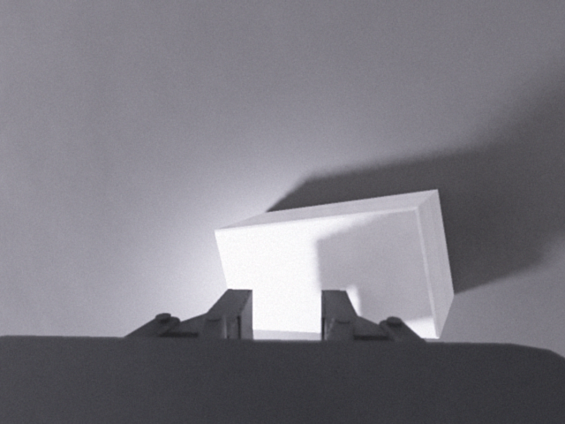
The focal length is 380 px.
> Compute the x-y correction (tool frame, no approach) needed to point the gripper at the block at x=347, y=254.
2.4 cm to the right, 2.3 cm up.
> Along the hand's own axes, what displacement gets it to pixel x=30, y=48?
20.1 cm to the left, 14.0 cm up, 16.0 cm forward.
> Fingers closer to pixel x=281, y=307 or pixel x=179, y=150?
Pixel x=281, y=307.
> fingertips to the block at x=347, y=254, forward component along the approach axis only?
0.7 cm.
